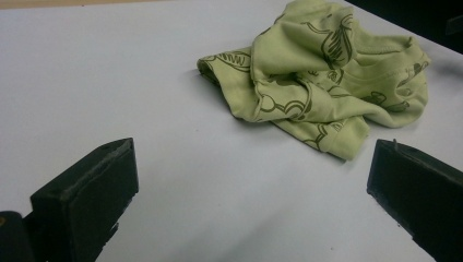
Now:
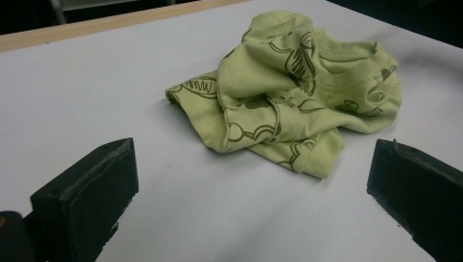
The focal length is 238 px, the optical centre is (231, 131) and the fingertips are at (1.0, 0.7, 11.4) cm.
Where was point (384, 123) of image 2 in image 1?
[409, 120]
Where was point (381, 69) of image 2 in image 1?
[414, 63]
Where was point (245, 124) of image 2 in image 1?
[276, 98]
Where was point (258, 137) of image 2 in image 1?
[289, 111]
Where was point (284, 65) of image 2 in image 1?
[321, 46]
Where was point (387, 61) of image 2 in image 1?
[420, 57]
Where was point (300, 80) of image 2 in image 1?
[334, 62]
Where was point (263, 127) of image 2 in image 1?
[295, 102]
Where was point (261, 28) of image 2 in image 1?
[295, 14]
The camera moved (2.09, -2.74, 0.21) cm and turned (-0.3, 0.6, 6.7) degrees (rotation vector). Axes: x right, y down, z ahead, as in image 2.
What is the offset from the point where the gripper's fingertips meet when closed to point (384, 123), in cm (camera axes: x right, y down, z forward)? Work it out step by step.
In image 1: (409, 120)
Lens distortion: small
Without the rotation = (409, 120) rotated by (0.3, -0.6, -6.7) degrees = (403, 98)
Parallax in y = 98 − 123 = -25 px
Pixels from centre = 98 − 131 = -33 px
Depth = (focal length × move down − pixels from centre × move ahead) / parallax = (238 × (-2.74) − (-33) × 0.21) / (-25) = (-652.12 − (-6.93)) / (-25) = -645.19 / (-25) = 25.8 cm
Right of the camera ≈ 16.8 cm
Down from the camera ≈ -0.8 cm
From the fingertips = (right, down, depth) − fingertips = (16.8, -0.8, 25.8) − (1.0, 0.7, 11.4) = (15.8, -1.5, 14.4) cm
Between the fingers? no
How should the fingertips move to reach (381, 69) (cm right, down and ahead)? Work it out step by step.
In image 1: (414, 63)
Lens distortion: small
Without the rotation = (414, 63) rotated by (0.3, -0.6, -6.7) degrees = (401, 42)
Parallax in y = 42 − 69 = -27 px
Pixels from centre = 42 − 131 = -89 px
Depth = (focal length × move down − pixels from centre × move ahead) / parallax = (238 × (-2.74) − (-89) × 0.21) / (-27) = (-652.12 − (-18.69)) / (-27) = -633.43 / (-27) = 23.5 cm
Right of the camera ≈ 15.0 cm
Down from the camera ≈ -6.2 cm
From the fingertips = (right, down, depth) − fingertips = (15.0, -6.2, 23.5) − (1.0, 0.7, 11.4) = (14.0, -6.9, 12.1) cm
Between the fingers? no
